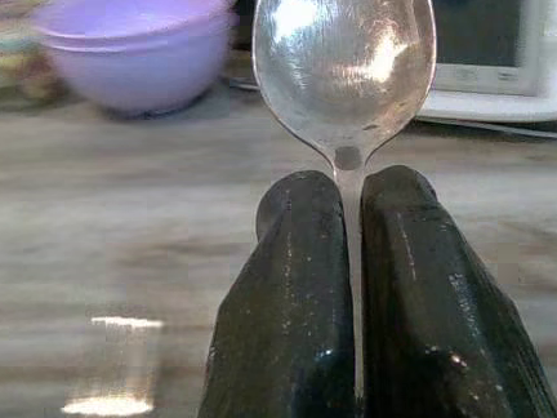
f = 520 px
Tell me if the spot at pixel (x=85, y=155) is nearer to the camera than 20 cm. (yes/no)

no

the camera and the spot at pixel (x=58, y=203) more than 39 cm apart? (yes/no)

no

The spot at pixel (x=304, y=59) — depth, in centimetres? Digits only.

11.6

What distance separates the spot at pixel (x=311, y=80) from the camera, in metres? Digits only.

0.116

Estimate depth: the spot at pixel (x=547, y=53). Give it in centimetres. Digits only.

30.6

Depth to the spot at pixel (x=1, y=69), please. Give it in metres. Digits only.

0.406

